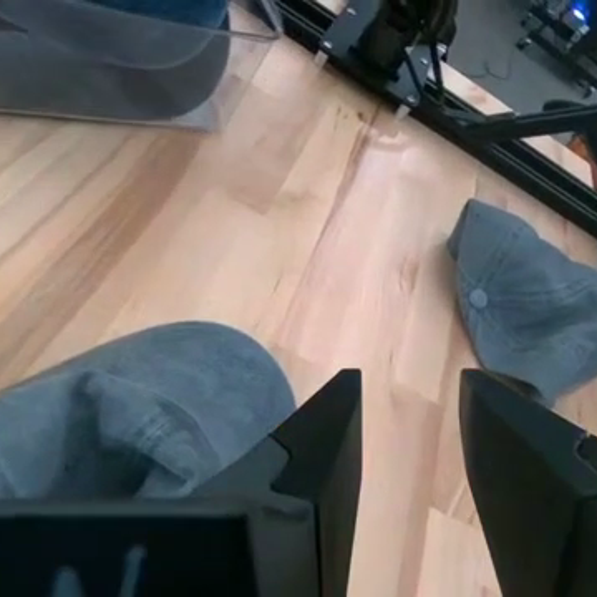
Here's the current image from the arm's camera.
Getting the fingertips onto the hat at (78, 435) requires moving 0.136 m to the left, 0.079 m down and 0.104 m forward.
